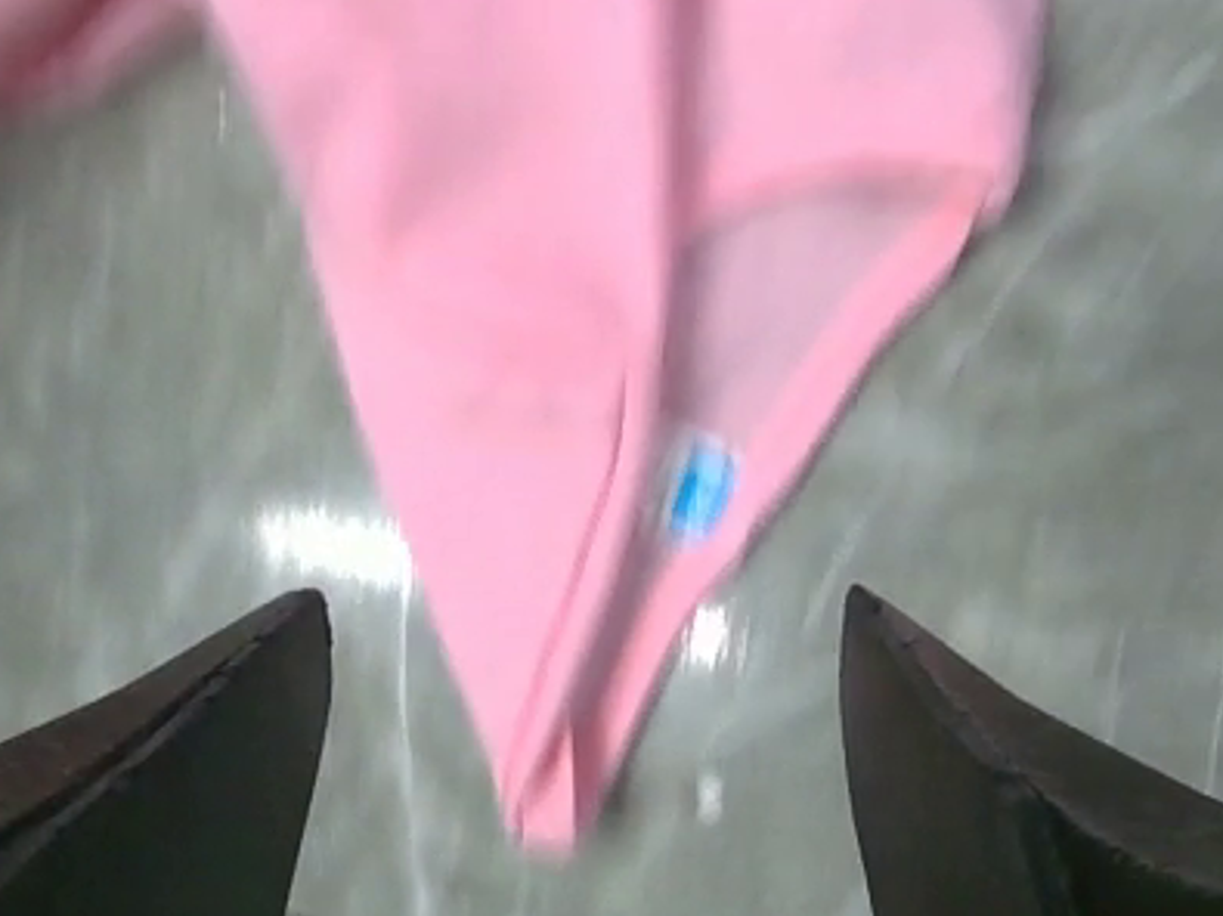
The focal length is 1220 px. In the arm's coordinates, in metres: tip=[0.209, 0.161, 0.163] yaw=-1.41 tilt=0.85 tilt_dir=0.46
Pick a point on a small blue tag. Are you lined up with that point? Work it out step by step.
Small blue tag: at (704, 487)
Going straight down, the gripper lands at: (815, 502)
Gap right in the image ≈ -0.027 m
Gap up in the image ≈ 0.003 m
Image right, in the arm's axes = (cos(yaw), sin(yaw)) = (cos(-1.41), sin(-1.41)) = (0.160, -0.987)
Image up, in the arm's axes = (-sin(yaw), cos(yaw)) = (0.987, 0.160)
Move = gap right * image right + gap up * image up = -0.027 * (0.160, -0.987) + 0.003 * (0.987, 0.160) = (-0.001, 0.027) m
Target = tip + move = (0.209, 0.161) + (-0.001, 0.027) = (0.208, 0.188) m
Length of the move = sqrt((-0.001)^2 + 0.027^2) = 0.027 m
Lined up (within 0.02 m)? 0.027 >= 0.02, so no
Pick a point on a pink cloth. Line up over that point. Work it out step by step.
Pink cloth: at (630, 38)
Going straight down, the gripper lands at: (815, 502)
Gap right in the image ≈ -0.039 m
Gap up in the image ≈ 0.108 m
Image right, in the arm's axes = (cos(yaw), sin(yaw)) = (cos(-1.41), sin(-1.41)) = (0.160, -0.987)
Image up, in the arm's axes = (-sin(yaw), cos(yaw)) = (0.987, 0.160)
Move = gap right * image right + gap up * image up = -0.039 * (0.160, -0.987) + 0.108 * (0.987, 0.160) = (0.100, 0.056) m
Target = tip + move = (0.209, 0.161) + (0.100, 0.056) = (0.309, 0.217) m
Length of the move = sqrt(0.100^2 + 0.056^2) = 0.115 m
Already lined up (within 0.02 m)? 0.115 >= 0.02, so no
